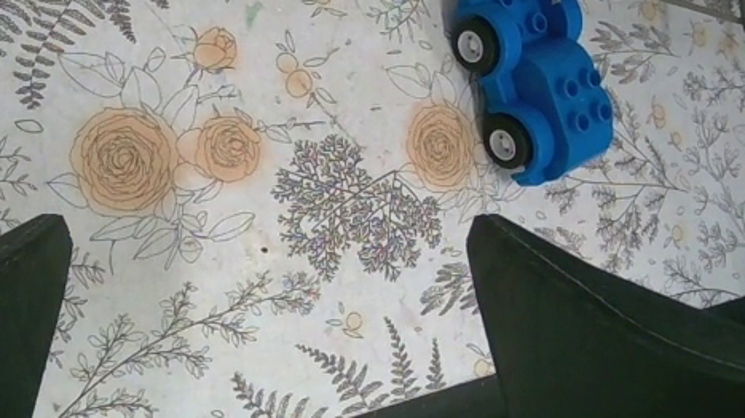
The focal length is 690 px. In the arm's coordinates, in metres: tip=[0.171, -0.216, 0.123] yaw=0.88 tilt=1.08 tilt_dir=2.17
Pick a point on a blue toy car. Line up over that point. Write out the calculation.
Blue toy car: pixel (516, 31)
Where the gripper would land: (131, 224)
Gap right in the image ≈ 0.160 m
Gap up in the image ≈ 0.087 m
Image right, in the arm's axes = (cos(yaw), sin(yaw)) = (cos(0.88), sin(0.88)) = (0.637, 0.771)
Image up, in the arm's axes = (-sin(yaw), cos(yaw)) = (-0.771, 0.637)
Move = gap right × image right + gap up × image up = 0.160 × (0.637, 0.771) + 0.087 × (-0.771, 0.637) = (0.035, 0.179) m
New position = tip + move = (0.171, -0.216) + (0.035, 0.179) = (0.206, -0.037) m
Distance to move = √(0.035² + 0.179²) = 0.182 m
Lined up to begin with (within 0.02 m)? 0.182 ≥ 0.02, so no
